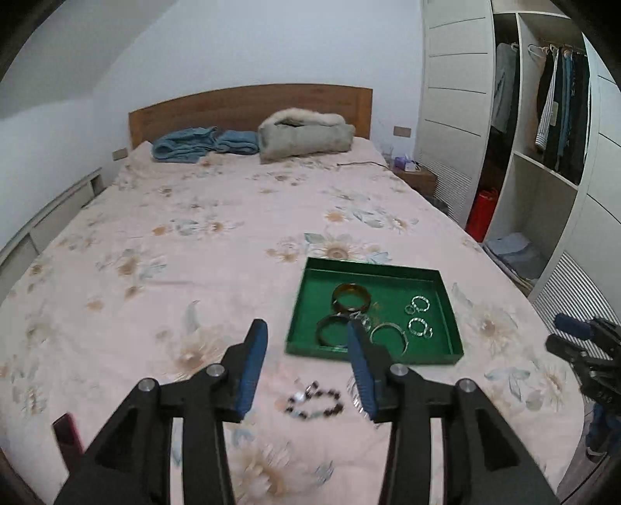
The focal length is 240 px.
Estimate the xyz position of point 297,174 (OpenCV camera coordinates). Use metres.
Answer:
(-0.049, -0.410, 1.068)

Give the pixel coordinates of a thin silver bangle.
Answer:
(389, 337)

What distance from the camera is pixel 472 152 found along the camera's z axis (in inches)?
44.94

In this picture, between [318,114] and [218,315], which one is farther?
[318,114]

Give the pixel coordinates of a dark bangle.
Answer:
(330, 330)

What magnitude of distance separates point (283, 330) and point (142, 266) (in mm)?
428

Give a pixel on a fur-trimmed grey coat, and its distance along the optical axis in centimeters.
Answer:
[307,136], 116.3 centimeters

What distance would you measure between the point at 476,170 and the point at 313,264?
1366mm

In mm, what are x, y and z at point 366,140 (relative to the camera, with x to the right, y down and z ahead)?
(394, -811, 1422)

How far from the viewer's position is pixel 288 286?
19.06 inches

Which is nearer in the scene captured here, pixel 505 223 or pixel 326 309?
pixel 326 309

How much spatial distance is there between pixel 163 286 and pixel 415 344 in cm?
52.9

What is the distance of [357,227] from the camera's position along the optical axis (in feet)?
2.23

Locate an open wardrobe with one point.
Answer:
(543, 155)

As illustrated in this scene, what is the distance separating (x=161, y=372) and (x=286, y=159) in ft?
3.87

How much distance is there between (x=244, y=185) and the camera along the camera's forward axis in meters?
0.96

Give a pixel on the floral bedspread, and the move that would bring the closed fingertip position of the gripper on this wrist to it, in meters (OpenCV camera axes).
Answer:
[194,233], offset (-0.332, -0.117, 0.514)

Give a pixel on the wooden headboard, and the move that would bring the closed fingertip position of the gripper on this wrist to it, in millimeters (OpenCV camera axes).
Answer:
[248,105], offset (-409, -1127, 1244)

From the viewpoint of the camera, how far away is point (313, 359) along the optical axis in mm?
355

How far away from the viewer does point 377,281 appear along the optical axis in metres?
0.50

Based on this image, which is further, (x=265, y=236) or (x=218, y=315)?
(x=265, y=236)

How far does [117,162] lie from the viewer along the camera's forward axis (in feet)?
4.70

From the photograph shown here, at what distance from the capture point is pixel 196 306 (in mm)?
428
